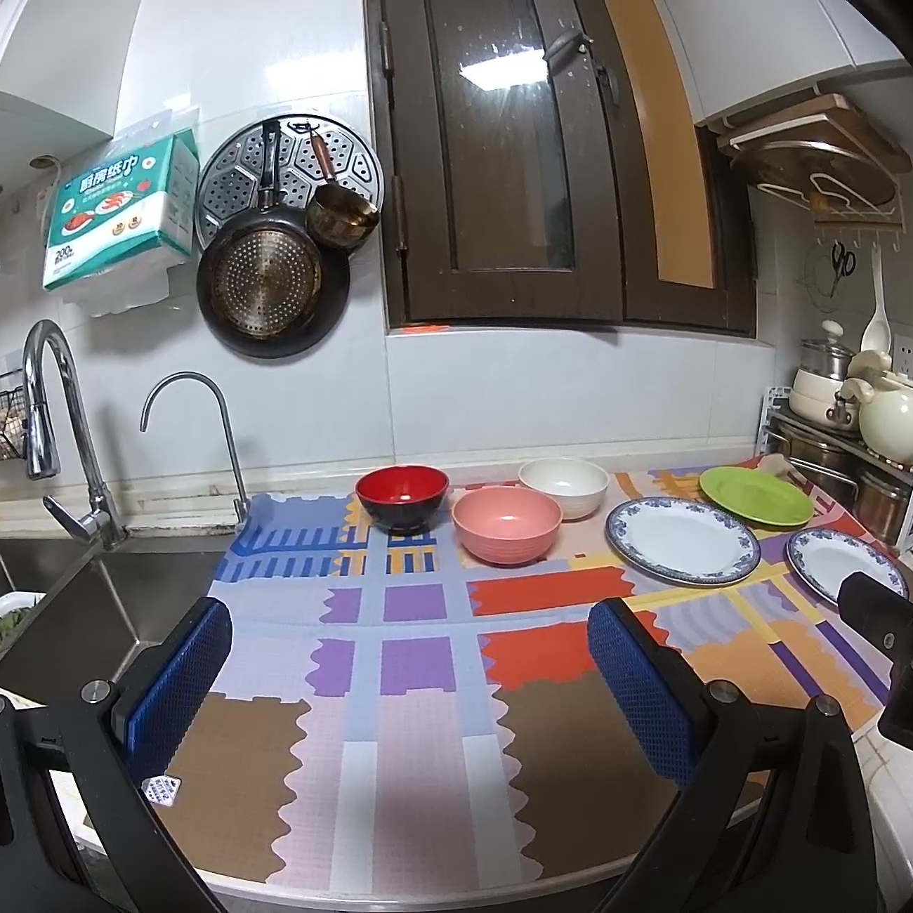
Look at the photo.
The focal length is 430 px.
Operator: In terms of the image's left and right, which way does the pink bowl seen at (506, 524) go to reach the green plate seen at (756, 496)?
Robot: right
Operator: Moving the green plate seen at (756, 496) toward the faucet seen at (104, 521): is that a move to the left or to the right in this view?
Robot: left
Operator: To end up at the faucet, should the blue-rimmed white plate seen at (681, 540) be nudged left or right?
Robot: left
